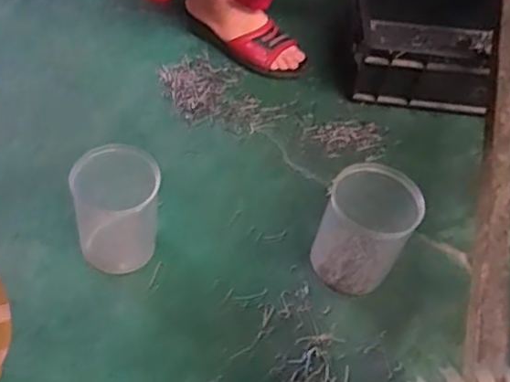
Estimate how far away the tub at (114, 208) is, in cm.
77.9
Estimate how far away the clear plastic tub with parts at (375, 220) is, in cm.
75.7
